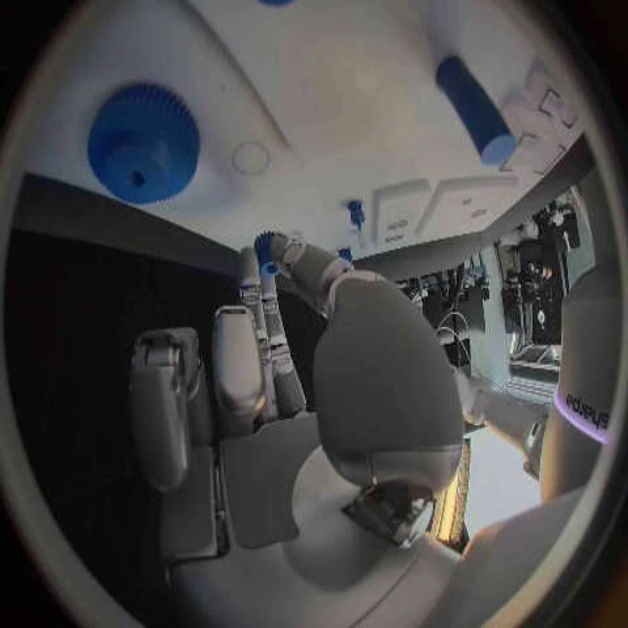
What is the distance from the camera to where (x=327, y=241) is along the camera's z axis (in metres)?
0.221

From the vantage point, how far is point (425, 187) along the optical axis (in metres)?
0.123

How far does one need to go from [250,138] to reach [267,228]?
9.3 cm

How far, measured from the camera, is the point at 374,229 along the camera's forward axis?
19.7cm

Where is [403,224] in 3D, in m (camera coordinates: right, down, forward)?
(0.113, -0.086, 0.182)

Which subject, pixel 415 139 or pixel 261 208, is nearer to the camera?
pixel 415 139

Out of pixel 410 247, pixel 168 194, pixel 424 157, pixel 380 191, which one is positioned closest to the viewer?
pixel 168 194

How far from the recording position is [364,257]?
0.300 meters

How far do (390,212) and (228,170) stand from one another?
150mm

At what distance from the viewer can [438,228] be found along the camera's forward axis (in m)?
0.197

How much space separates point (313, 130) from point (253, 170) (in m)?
0.046

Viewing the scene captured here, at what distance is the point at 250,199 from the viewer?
12.3 cm

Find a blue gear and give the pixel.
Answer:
[144,143]

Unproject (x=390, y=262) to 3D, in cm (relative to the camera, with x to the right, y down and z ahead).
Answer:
(17.6, -9.1, 35.2)

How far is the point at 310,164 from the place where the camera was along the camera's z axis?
0.101m

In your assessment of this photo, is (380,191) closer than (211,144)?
No

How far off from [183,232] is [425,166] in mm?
216

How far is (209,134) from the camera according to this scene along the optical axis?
65 mm
